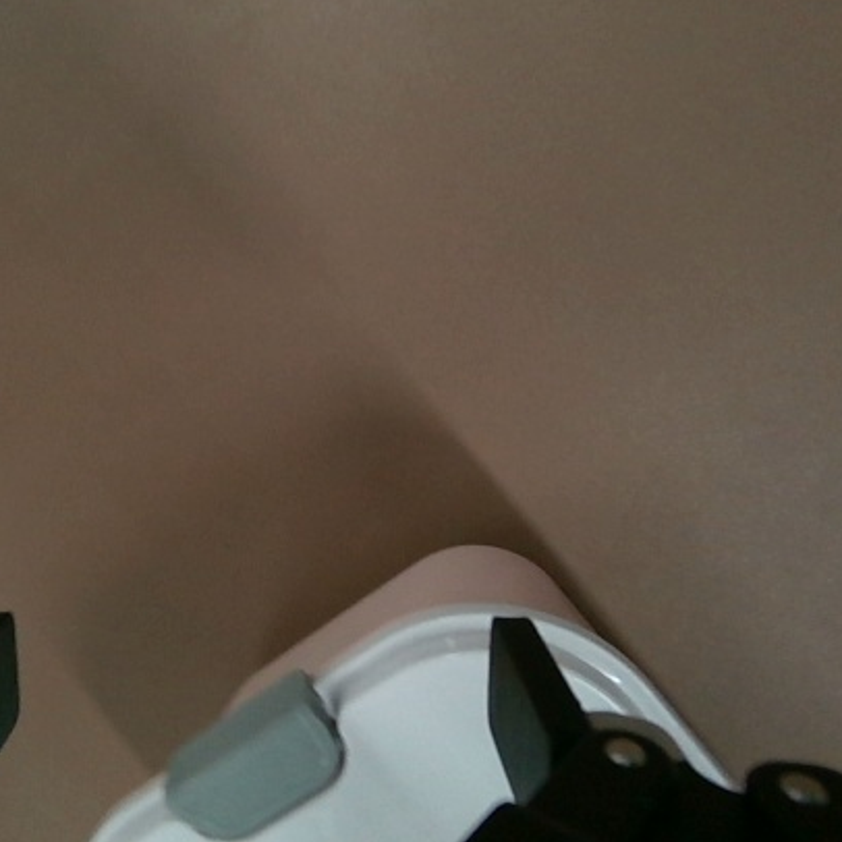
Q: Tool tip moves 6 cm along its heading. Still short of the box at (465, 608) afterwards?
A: yes
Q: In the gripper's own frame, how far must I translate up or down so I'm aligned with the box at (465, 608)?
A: down 2.7 cm
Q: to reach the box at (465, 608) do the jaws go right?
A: yes
